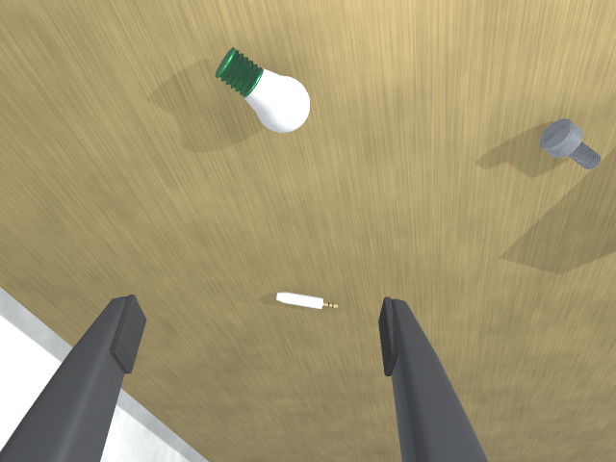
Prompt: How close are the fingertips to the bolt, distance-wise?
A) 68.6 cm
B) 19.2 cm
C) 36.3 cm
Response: B)

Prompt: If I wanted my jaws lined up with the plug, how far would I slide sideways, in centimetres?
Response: 1.0 cm to the right

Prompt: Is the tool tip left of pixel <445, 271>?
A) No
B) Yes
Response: B)

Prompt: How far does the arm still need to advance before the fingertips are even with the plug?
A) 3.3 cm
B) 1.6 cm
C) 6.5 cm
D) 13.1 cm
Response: D)

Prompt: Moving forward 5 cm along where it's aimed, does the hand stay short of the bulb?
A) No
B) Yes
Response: B)

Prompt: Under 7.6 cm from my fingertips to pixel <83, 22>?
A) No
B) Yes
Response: A)

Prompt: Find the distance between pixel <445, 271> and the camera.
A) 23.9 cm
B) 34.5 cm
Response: B)

